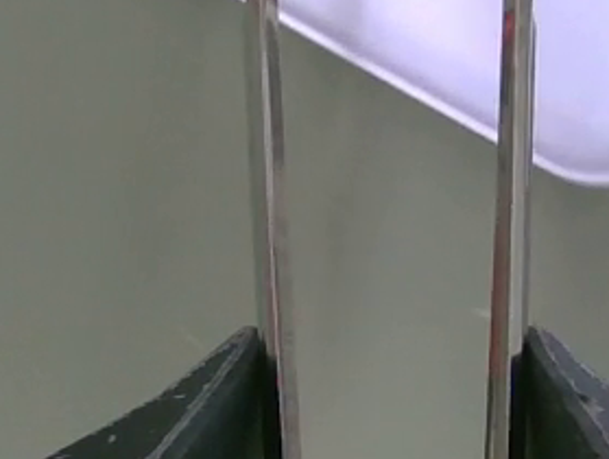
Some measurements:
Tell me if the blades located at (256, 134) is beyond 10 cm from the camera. Yep.
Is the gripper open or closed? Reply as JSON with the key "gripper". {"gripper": "open"}
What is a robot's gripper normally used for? Grasping and holding objects
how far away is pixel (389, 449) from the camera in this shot Around 27.2 cm.
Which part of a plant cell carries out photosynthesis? The chloroplast
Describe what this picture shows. Two thin, shiny upright strips with dark mounts at the bottom stand in front of a plain grey-green surface, with part of a smooth white object at the top right.
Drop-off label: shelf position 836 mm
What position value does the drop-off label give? The label gives a shelf position of 836 mm.
